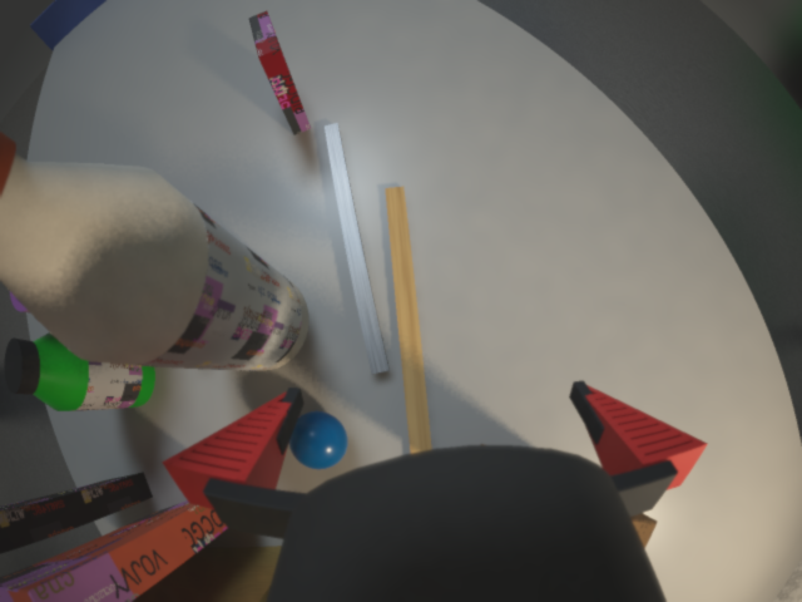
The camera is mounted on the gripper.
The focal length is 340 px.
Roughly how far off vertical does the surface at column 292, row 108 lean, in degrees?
0°
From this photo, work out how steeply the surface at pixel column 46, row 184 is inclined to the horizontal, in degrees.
64°
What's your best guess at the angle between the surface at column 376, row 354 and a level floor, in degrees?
1°
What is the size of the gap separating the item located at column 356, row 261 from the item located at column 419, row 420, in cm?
0.7 centimetres
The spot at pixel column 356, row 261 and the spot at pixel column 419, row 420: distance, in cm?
10.1 centimetres
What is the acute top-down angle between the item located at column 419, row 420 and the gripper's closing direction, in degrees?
85°
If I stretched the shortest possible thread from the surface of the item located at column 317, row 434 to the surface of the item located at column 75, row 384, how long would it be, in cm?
11.9 centimetres
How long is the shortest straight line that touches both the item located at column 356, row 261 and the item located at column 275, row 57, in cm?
1.4 centimetres
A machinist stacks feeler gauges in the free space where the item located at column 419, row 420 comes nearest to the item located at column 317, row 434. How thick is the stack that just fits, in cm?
3.5 centimetres
